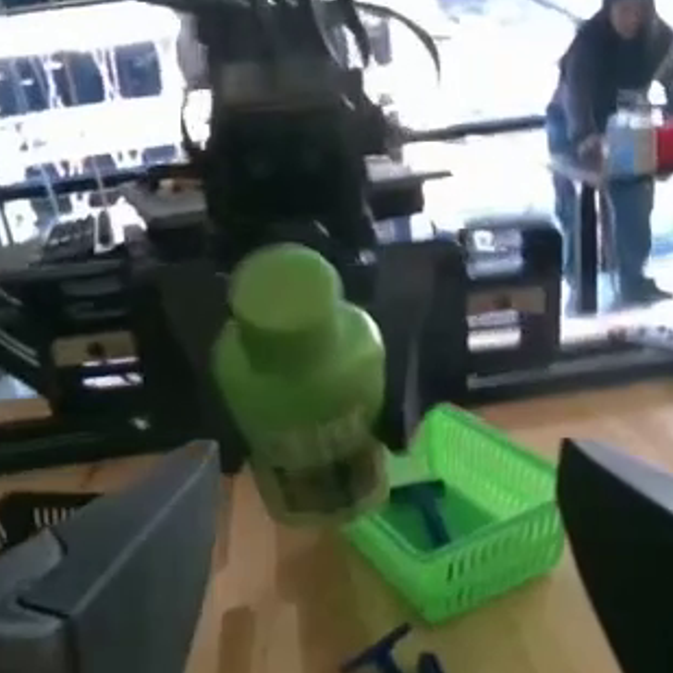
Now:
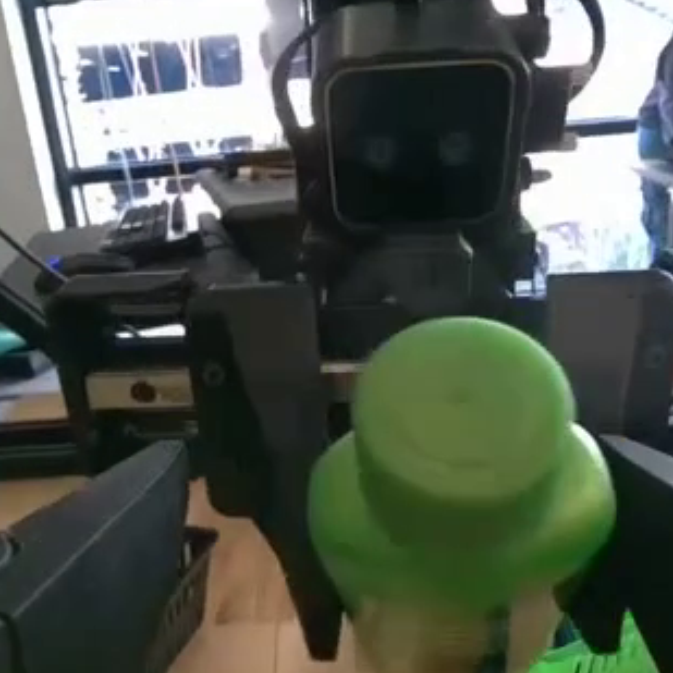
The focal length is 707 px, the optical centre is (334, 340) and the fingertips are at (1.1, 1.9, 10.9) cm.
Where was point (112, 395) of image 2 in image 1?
[72, 353]
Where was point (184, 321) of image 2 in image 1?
[124, 296]
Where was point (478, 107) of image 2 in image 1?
[321, 134]
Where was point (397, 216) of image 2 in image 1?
[275, 212]
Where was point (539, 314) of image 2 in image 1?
[373, 272]
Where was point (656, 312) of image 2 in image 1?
[447, 261]
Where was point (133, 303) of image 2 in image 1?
[85, 284]
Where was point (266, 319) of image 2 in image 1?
[187, 285]
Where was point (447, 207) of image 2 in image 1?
[308, 203]
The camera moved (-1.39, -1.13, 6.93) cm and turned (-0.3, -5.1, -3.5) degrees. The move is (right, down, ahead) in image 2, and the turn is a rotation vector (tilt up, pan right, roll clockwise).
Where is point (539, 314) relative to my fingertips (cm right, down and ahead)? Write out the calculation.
Same point in image 1: (373, 272)
Lens distortion: small
Without the rotation = (373, 272) rotated by (0.3, 5.1, 3.5) degrees = (441, 272)
Disparity in x = 441 - 539 = -98 px
Pixels from centre = 441 - 334 = 107 px
Depth = (focal length * move right - pixels from centre * move ahead) / disparity = (707 * (-1.39) - 107 * 6.93) / (-98) = (-982.73 - 741.51) / (-98) = -1724.24 / (-98) = 17.6 cm
Right of the camera = (x - centre x) * depth / focal length = (539 - 334) * 17.6 / 707 = 5.1 cm
Down from the camera = (y - centre y) * depth / focal length = (314 - 340) * 17.6 / 707 = -0.6 cm
Offset = (right, down, depth) - fingertips = (5.1, -0.6, 17.6) - (1.1, 1.9, 10.9) = (4.0, -2.5, 6.7) cm
Between the fingers? no
